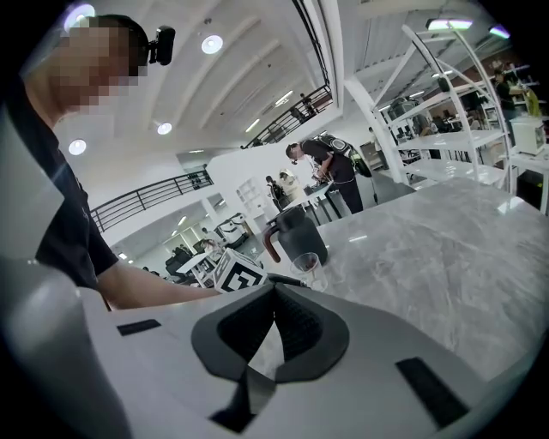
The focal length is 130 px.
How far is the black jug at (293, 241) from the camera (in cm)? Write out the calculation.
Actual size ≈ 16.4 cm
Endpoints: (269, 254), (316, 230)
Size in the image = √((316 − 269)² + (254 − 230)²) = 53 px
Distance from the camera = focal length × actual size / size in the image = 130 × 16.4 / 53 = 40.2 cm
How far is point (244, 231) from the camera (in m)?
5.073
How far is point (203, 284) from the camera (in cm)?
183.7
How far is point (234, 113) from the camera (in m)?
5.440
